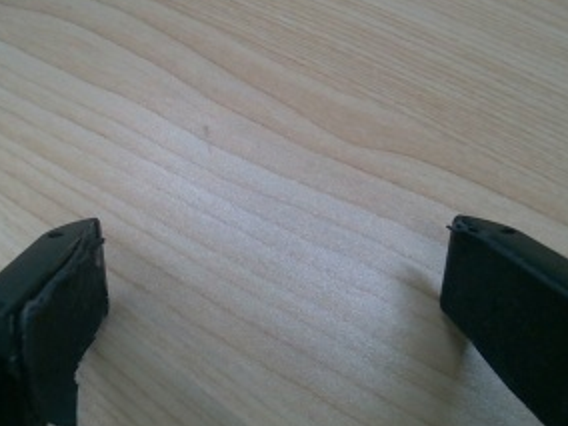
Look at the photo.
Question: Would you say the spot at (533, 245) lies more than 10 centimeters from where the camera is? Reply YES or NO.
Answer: NO

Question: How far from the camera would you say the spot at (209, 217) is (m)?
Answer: Close to 0.114 meters.

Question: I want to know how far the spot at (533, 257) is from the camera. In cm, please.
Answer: Depth: 7.4 centimeters.

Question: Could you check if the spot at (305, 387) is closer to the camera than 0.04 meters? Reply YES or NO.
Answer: NO

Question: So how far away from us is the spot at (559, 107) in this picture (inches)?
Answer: Maybe 5.6 inches.

